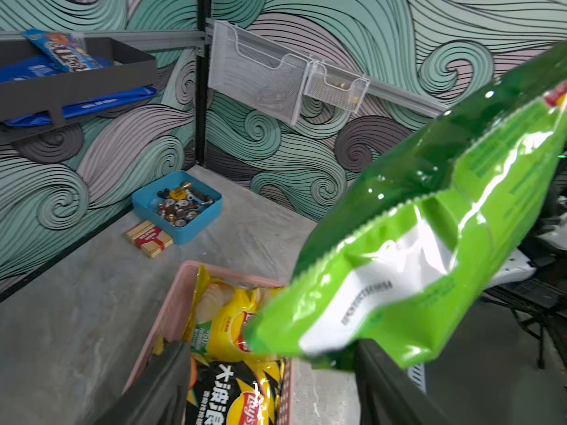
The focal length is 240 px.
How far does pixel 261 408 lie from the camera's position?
1.082 ft

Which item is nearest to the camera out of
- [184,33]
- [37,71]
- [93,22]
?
[37,71]

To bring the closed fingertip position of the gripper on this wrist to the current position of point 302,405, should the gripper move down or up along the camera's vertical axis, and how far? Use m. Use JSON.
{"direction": "down", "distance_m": 0.291}

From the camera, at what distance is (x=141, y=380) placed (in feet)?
0.23

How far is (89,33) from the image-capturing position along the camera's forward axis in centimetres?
43.7

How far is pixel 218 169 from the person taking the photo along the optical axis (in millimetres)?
933

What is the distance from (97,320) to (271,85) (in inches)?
25.18

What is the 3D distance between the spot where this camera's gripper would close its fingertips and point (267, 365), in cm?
32.6

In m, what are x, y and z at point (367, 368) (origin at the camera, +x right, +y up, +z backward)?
(0.028, -0.050, -0.082)

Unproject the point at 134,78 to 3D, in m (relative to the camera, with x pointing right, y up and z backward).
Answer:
(-0.260, 0.218, -0.405)

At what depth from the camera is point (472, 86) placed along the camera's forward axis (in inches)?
21.88

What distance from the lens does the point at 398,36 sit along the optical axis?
55.4cm

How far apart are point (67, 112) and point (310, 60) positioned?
49.4 centimetres

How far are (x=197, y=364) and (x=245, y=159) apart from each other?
2.127 feet

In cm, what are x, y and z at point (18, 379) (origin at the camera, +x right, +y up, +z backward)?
(-44.1, -26.0, -36.9)

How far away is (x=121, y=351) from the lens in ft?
1.42

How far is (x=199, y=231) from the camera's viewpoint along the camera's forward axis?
676 millimetres

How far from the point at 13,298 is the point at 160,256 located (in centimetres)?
27.5

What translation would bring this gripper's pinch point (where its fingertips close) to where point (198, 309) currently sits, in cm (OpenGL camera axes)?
(-16.2, -12.5, -36.0)

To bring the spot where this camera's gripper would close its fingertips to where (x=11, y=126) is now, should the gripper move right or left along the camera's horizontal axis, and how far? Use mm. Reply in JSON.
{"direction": "left", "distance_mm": 320}

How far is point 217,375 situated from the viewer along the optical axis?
0.34 m

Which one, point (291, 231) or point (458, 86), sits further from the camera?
point (291, 231)

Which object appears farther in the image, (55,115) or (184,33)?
(184,33)

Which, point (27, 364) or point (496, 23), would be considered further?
point (496, 23)

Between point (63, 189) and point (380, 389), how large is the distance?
0.68m

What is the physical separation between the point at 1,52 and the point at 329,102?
0.58 metres

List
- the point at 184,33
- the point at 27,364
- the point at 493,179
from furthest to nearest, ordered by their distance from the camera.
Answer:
the point at 184,33
the point at 27,364
the point at 493,179
